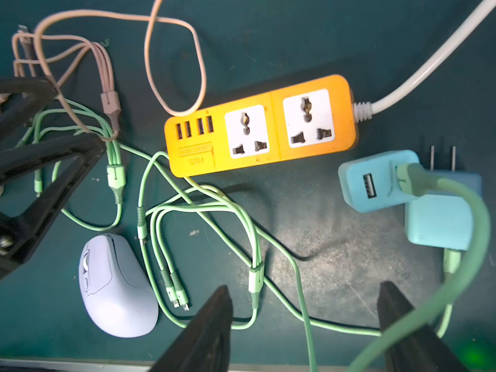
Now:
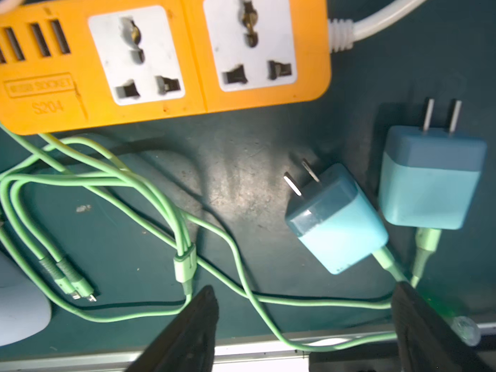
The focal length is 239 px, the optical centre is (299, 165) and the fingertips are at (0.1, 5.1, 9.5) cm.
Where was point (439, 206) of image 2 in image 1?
[449, 226]
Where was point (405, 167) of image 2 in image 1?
[416, 194]
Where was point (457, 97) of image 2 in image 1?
[456, 144]
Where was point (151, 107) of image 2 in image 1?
[250, 158]
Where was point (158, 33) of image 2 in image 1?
[258, 118]
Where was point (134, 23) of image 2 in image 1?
[246, 114]
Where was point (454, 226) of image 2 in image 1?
[465, 245]
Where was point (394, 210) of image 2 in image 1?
[414, 231]
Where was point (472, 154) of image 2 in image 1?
[470, 183]
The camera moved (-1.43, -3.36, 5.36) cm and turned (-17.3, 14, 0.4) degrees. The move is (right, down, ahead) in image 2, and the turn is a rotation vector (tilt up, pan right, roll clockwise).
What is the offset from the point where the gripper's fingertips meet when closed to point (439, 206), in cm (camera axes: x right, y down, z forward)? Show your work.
In image 1: (449, 226)
Lens distortion: small
With the camera's turn undone = (449, 226) rotated by (17.3, -14, -0.4) degrees = (374, 149)
Disparity in x = 374 - 439 = -65 px
Pixels from centre = 374 - 299 = 75 px
Depth = (focal length × move right - pixels from centre × move ahead) / disparity = (239 × (-1.43) - 75 × 5.36) / (-65) = (-341.77 - 402) / (-65) = -743.77 / (-65) = 11.4 cm
Right of the camera ≈ 6.7 cm
Down from the camera ≈ 1.8 cm
From the fingertips = (right, down, depth) - fingertips = (6.7, 1.8, 11.4) - (0.1, 5.1, 9.5) = (6.6, -3.3, 1.9) cm
Between the fingers? no
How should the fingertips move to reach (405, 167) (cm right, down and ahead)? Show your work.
In image 1: (416, 194)
Lens distortion: small
With the camera's turn undone = (416, 194) rotated by (17.3, -14, -0.4) degrees = (351, 121)
Disparity in x = 351 - 405 = -54 px
Pixels from centre = 351 - 299 = 52 px
Depth = (focal length × move right - pixels from centre × move ahead) / disparity = (239 × (-1.43) - 52 × 5.36) / (-54) = (-341.77 - 278.72) / (-54) = -620.49 / (-54) = 11.5 cm
Right of the camera = (x - centre x) × depth / focal length = (405 - 299) × 11.5 / 239 = 5.1 cm
Down from the camera = (y - centre y) × depth / focal length = (167 - 165) × 11.5 / 239 = 0.1 cm
From the fingertips = (right, down, depth) - fingertips = (5.1, 0.1, 11.5) - (0.1, 5.1, 9.5) = (5.0, -5.0, 2.0) cm
Between the fingers? no
